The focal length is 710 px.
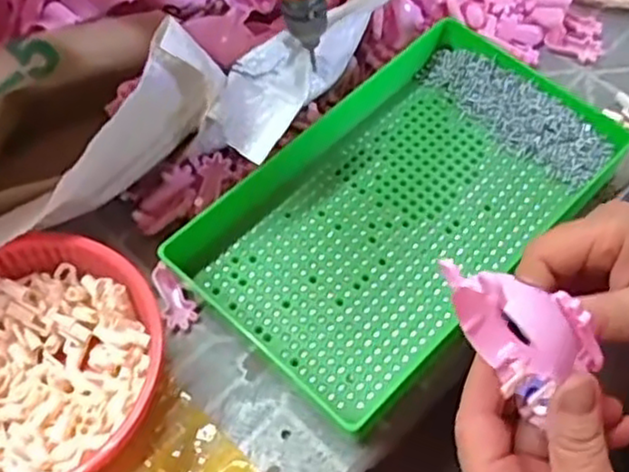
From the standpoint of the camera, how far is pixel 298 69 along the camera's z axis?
0.404 m

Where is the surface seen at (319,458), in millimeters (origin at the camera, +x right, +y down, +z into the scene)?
(3, 115, 361)

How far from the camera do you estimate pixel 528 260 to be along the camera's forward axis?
32.1cm

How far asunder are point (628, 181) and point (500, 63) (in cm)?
10.8

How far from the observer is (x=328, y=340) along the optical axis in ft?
1.266

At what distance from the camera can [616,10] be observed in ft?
1.642

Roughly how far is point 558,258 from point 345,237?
13.7 cm

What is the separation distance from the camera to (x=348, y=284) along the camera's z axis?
402mm

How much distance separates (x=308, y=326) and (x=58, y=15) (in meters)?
0.224

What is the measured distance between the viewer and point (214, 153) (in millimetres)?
435

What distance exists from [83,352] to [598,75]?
370 mm

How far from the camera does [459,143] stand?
44.7cm

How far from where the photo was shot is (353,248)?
41.3 centimetres

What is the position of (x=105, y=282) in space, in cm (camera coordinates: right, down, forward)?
(-11.0, 2.6, 39.0)

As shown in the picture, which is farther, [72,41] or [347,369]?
[72,41]

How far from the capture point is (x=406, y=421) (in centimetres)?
37.1

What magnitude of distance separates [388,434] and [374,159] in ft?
0.561

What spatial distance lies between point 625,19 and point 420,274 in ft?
0.842

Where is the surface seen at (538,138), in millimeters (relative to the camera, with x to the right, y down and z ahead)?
(139, -60, 433)
